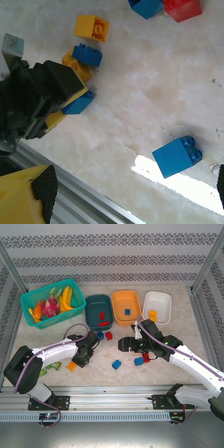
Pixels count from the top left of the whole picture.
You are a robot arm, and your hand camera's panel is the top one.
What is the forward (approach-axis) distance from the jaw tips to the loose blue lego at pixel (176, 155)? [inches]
Approx. 4.4 inches

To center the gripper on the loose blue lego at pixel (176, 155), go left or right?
Right

